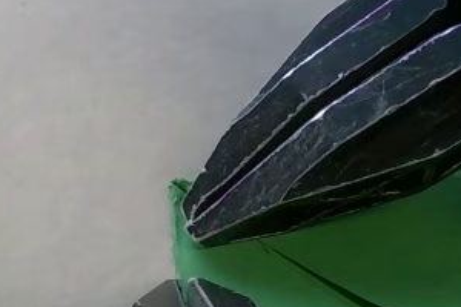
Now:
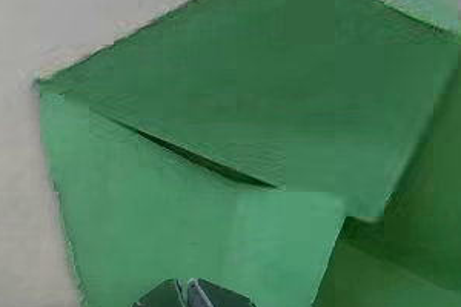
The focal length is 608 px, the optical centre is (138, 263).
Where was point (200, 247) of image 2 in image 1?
out of view
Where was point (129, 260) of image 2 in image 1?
out of view
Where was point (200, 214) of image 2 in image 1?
out of view
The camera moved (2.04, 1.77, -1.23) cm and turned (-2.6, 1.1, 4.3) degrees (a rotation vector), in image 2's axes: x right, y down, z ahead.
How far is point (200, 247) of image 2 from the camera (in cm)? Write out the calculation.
Same point in image 1: out of view, so can't triangulate
Estimated depth ≈ 11.0 cm
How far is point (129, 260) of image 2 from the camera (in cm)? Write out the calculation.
Same point in image 1: out of view, so can't triangulate
Estimated depth ≈ 10.7 cm
